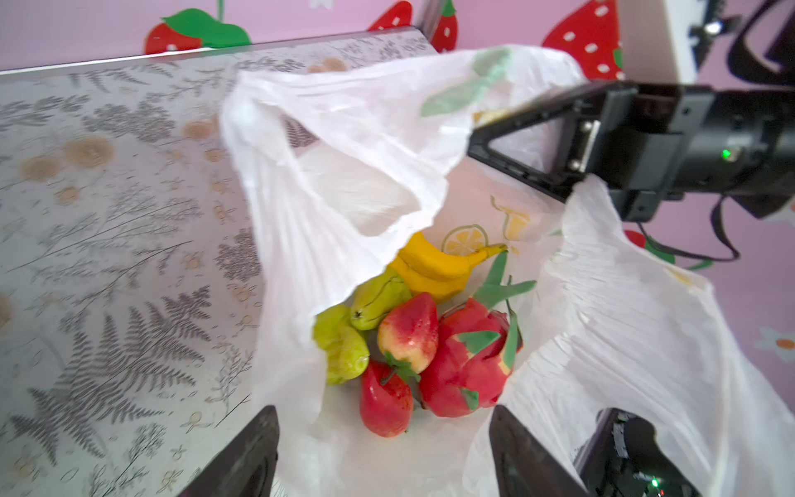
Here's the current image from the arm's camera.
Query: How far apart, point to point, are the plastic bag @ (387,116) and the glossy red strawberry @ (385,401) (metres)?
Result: Straight line: 0.217 metres.
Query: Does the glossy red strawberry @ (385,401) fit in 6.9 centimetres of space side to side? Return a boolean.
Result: True
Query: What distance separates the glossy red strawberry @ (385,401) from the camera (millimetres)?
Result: Roughly 251 millimetres from the viewpoint.
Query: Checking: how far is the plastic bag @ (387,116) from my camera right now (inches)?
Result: Depth: 5.4 inches.
